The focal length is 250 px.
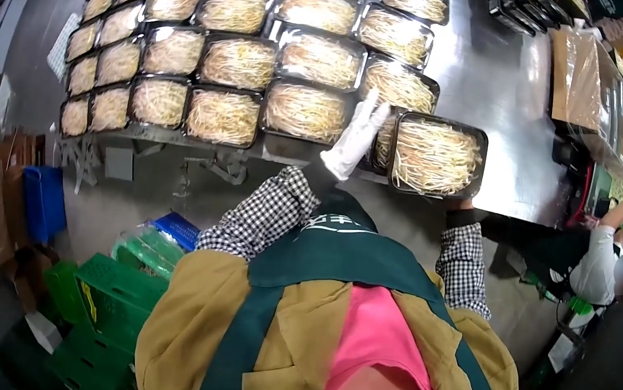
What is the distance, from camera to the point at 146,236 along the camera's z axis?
1032 millimetres

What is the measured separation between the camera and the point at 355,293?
0.828 ft

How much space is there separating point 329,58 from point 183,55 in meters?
0.336

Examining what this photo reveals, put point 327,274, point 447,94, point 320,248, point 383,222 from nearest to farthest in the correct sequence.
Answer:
point 327,274 → point 320,248 → point 447,94 → point 383,222

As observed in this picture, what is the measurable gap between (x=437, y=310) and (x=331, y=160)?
9.56 inches

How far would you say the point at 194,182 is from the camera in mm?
1410

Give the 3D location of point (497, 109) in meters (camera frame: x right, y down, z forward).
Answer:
(0.521, -0.245, 0.540)

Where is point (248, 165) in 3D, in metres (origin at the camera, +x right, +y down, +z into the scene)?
(-0.353, -0.167, 1.385)

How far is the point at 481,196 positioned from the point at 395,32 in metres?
0.534

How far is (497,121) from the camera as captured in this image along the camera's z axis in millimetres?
551

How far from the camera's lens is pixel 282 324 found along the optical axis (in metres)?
0.164

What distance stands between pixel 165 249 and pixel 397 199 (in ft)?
4.111

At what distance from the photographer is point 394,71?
481 millimetres

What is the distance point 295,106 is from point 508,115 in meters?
0.610

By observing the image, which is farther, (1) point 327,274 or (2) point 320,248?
(2) point 320,248

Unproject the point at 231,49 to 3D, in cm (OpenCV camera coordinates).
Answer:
(-17.8, -31.4, 46.4)

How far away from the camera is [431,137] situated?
0.344 m

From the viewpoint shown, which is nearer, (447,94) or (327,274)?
(327,274)

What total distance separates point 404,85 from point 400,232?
1.093 metres

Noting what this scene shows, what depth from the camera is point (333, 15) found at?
449 mm

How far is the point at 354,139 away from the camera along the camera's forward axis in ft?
1.134

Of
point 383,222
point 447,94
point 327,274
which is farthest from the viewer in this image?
point 383,222
